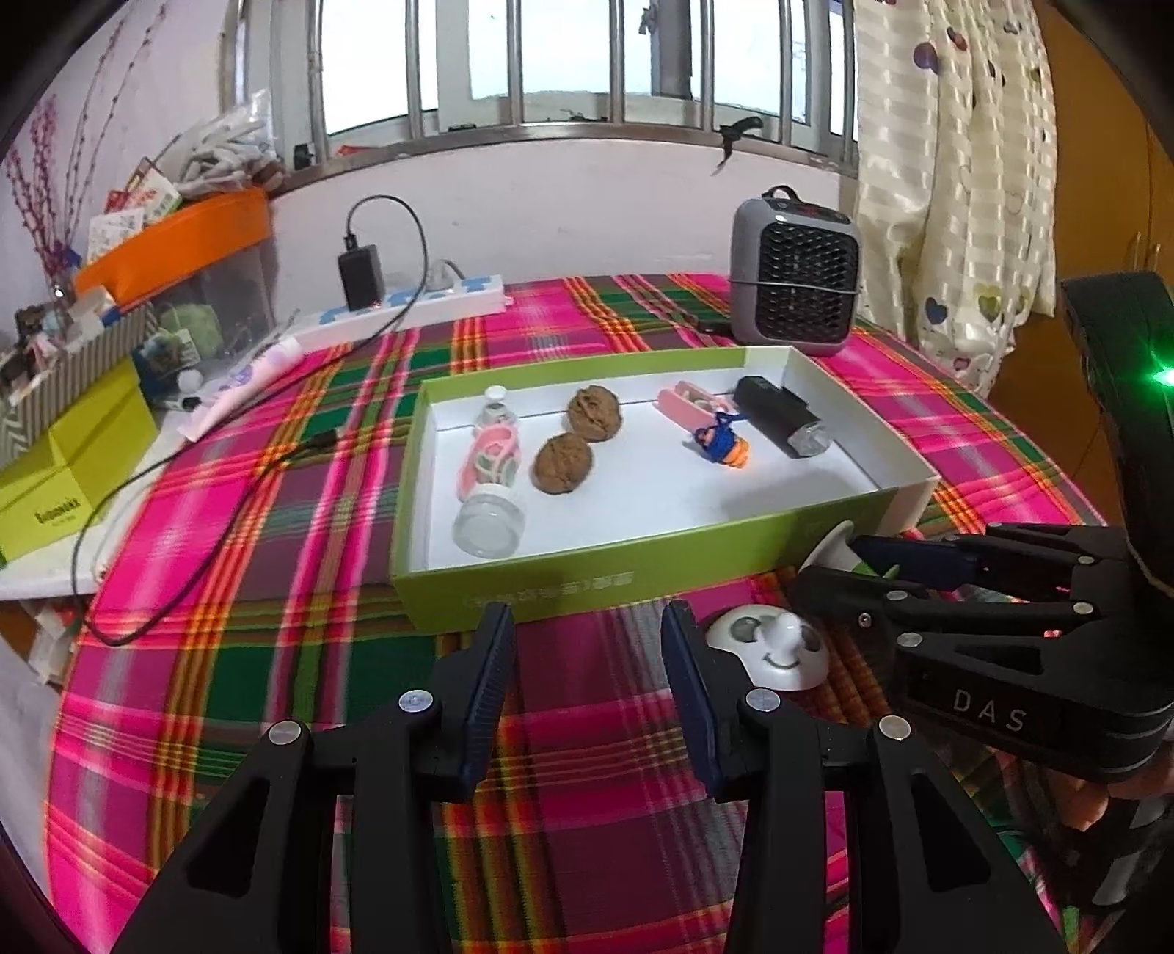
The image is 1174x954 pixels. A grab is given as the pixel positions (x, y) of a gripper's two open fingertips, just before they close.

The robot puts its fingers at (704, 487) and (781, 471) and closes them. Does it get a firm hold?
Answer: No

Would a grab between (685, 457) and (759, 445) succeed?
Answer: Yes

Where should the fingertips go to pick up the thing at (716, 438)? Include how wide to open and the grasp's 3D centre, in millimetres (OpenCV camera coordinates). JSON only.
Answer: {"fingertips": [[679, 457], [762, 443]], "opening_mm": 52, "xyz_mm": [72, -26, 233]}

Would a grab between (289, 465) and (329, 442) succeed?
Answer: No

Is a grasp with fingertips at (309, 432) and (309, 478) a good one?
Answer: Yes

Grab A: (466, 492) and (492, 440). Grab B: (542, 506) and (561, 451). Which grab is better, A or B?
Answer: B

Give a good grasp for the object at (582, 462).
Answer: [[530, 465], [606, 474]]

